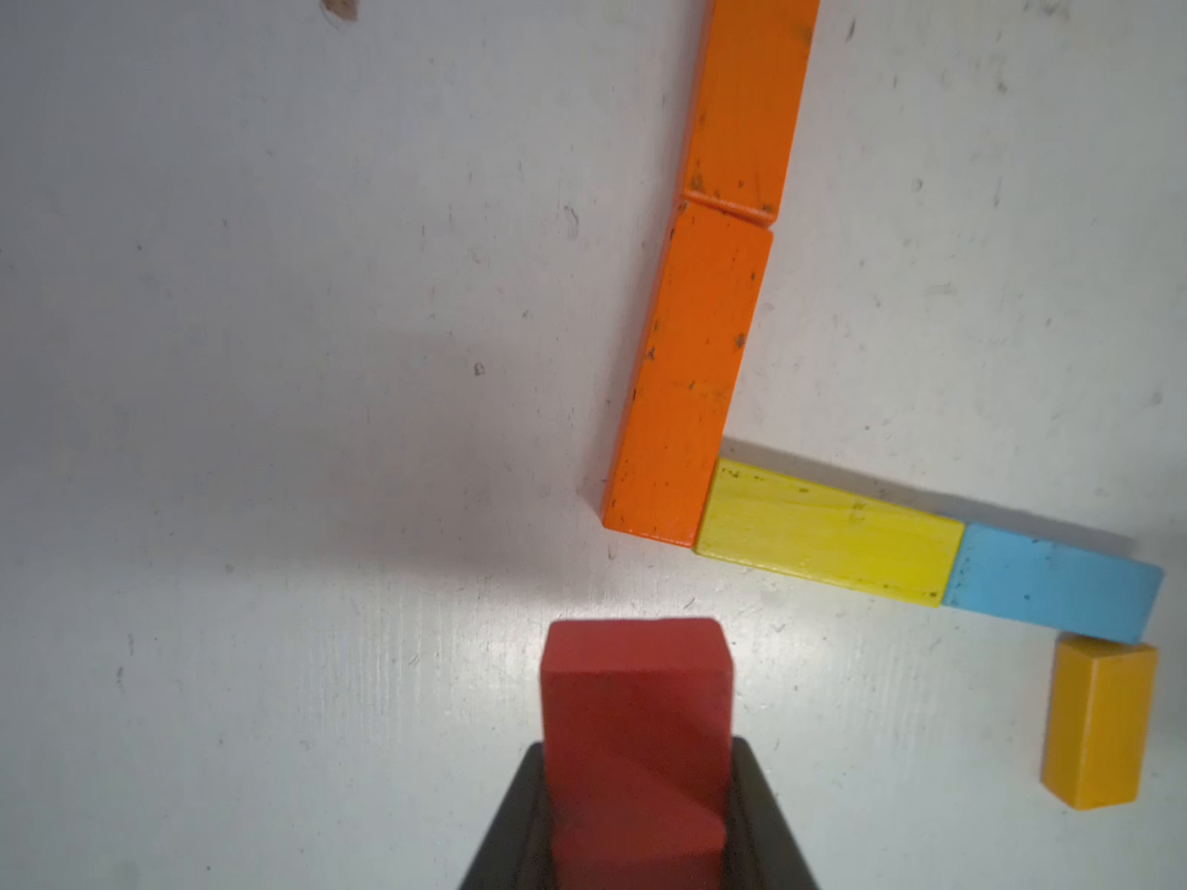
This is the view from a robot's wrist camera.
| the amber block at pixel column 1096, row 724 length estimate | 63 mm |
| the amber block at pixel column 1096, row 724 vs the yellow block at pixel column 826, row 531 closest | the yellow block |
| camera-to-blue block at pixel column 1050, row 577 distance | 169 mm |
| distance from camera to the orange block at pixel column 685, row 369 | 143 mm |
